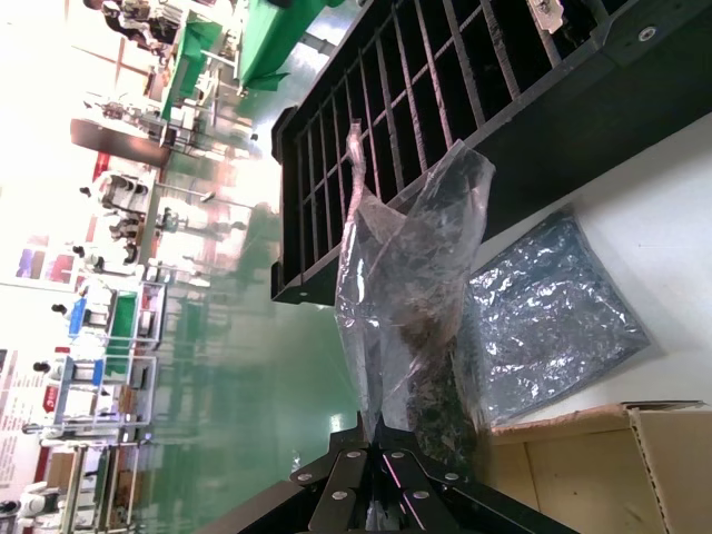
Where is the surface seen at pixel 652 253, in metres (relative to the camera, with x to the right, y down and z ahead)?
(0.256, -0.010, 0.370)

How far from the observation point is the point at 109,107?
237.23 inches

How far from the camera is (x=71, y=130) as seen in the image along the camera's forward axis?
250.47 inches

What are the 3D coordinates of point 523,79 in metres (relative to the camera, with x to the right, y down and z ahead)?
(0.150, -0.163, 0.382)

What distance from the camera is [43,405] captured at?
5959 millimetres

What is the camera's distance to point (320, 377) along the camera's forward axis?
270.0cm

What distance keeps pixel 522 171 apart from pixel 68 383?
6.658 metres

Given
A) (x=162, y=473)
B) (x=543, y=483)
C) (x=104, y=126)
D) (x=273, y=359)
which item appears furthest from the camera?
(x=104, y=126)

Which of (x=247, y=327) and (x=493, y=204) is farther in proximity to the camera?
(x=247, y=327)

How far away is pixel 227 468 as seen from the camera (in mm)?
3673

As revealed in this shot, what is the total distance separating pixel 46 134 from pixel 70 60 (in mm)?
1123

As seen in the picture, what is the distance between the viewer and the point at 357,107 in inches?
24.23

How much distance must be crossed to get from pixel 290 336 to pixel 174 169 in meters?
5.540

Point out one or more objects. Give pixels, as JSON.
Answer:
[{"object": "bag", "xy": [417, 278]}]

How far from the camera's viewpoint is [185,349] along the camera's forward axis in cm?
562.1

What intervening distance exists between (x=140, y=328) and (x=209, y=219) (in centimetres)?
204.2

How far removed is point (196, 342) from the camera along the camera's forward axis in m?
5.243

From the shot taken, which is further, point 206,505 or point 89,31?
point 89,31
